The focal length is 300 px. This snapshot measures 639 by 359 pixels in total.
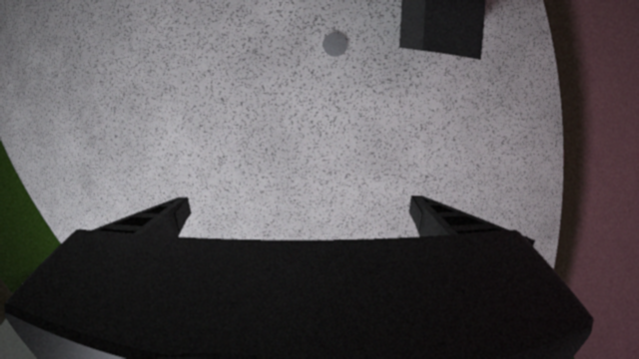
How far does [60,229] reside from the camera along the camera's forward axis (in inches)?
14.26

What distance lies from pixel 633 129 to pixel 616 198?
18.2cm

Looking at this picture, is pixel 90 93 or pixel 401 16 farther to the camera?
pixel 90 93

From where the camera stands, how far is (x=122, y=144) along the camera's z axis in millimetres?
295

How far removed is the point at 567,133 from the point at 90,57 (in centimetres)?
94.8

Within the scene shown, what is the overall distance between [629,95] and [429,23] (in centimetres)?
52.0

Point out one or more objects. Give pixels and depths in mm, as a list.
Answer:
- block (443,26): 173 mm
- coin (334,44): 246 mm

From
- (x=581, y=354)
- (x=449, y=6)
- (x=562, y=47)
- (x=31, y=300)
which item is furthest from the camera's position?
(x=581, y=354)

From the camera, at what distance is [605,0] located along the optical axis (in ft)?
0.946

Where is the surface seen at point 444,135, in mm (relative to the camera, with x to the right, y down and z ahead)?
(125, -44, 281)

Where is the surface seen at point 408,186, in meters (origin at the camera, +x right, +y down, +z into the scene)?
(0.094, 0.008, 0.308)

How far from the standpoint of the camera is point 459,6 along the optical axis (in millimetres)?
166

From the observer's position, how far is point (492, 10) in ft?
0.729

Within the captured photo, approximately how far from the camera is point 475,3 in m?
0.163

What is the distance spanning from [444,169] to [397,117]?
0.255ft

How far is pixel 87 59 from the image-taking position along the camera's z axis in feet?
0.818

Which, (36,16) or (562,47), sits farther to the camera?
(562,47)

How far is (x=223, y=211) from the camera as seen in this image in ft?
1.079
